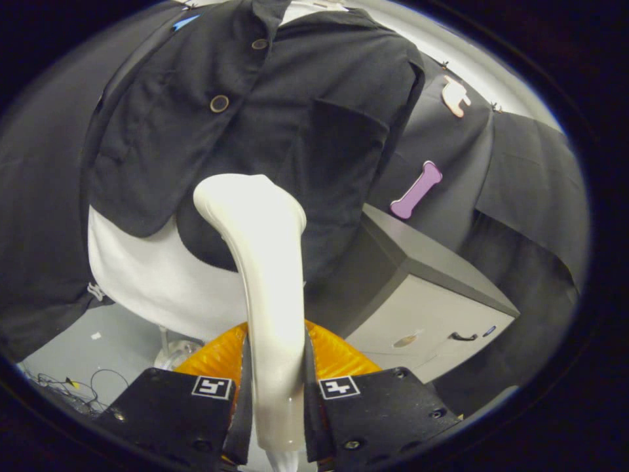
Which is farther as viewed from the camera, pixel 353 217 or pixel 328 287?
pixel 328 287

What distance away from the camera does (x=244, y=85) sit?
0.160 metres

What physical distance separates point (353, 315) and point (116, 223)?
0.309 metres

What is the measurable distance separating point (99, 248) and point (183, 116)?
0.231m

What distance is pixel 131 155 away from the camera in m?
0.156

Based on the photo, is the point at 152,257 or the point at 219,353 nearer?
the point at 219,353

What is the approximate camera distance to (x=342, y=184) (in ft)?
0.724

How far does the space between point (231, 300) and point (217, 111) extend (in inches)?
10.00

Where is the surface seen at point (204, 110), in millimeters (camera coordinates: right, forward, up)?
(-107, 165, 154)

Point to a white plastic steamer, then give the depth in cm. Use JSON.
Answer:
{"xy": [262, 261], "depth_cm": 12.0}

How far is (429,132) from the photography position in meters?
0.664

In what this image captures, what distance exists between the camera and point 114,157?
14.8 cm

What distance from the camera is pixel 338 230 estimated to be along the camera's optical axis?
0.247 m

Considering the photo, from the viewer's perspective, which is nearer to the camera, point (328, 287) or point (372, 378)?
point (372, 378)

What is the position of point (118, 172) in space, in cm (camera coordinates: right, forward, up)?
(-21.6, 15.7, 9.0)

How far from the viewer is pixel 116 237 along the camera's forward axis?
0.189 m

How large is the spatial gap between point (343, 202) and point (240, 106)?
15.9 cm

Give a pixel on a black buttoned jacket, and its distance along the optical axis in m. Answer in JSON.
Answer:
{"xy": [275, 118], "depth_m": 0.183}

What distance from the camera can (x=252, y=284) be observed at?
0.383 feet
